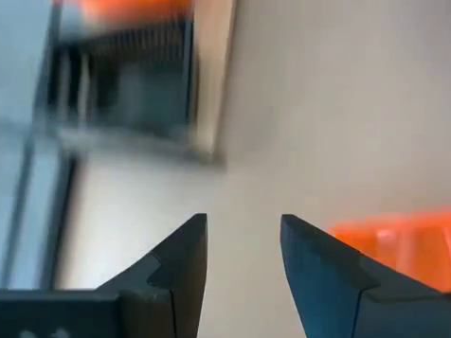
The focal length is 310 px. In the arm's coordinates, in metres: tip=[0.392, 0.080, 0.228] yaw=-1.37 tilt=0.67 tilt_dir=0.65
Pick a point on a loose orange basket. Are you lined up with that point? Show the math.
Loose orange basket: at (423, 247)
Where the gripper would land, going straight down: (300, 241)
Offset right in the image ≈ 0.119 m
Offset up in the image ≈ -0.008 m
Image right, in the arm's axes = (cos(yaw), sin(yaw)) = (cos(-1.37), sin(-1.37)) = (0.199, -0.980)
Image up, in the arm's axes = (-sin(yaw), cos(yaw)) = (0.980, 0.199)
Move = offset right * image right + offset up * image up = 0.119 * (0.199, -0.980) + (-0.008) * (0.980, 0.199) = (0.016, -0.118) m
Goal = tip + move = (0.392, 0.080) + (0.016, -0.118) = (0.408, -0.038) m
Length of the move = sqrt(0.016^2 + (-0.118)^2) = 0.119 m
Lined up (within 0.02 m)? 0.119 >= 0.02, so no
